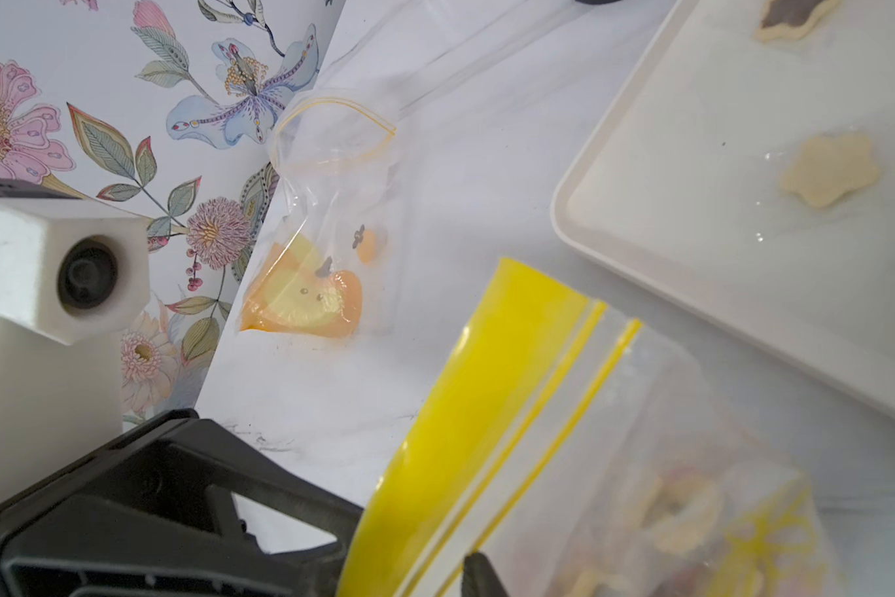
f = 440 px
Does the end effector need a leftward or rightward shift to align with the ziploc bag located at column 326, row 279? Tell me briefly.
Left, judging by the image.
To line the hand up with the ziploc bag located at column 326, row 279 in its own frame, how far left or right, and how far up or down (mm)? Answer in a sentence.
You'd move 58 mm left and 38 mm down.
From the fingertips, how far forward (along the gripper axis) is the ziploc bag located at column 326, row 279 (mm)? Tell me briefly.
Estimated 309 mm.
